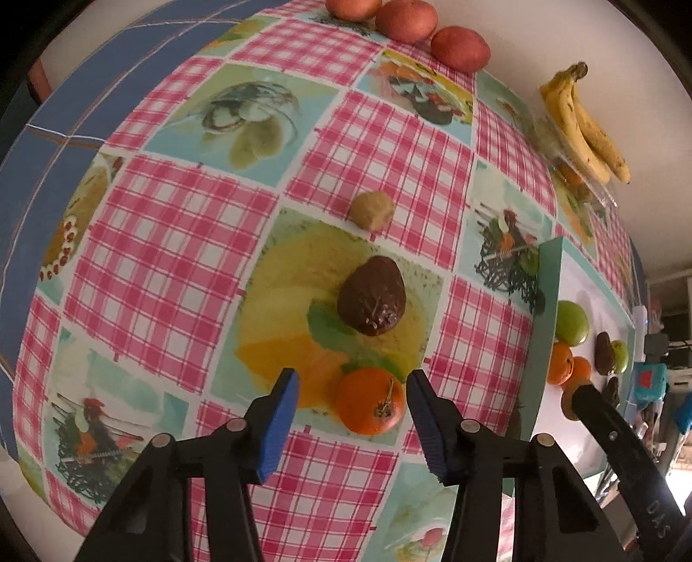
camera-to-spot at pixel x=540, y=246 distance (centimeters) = 20.7
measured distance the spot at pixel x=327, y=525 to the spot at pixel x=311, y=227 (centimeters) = 19.0
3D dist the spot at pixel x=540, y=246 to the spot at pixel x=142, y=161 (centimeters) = 34.4
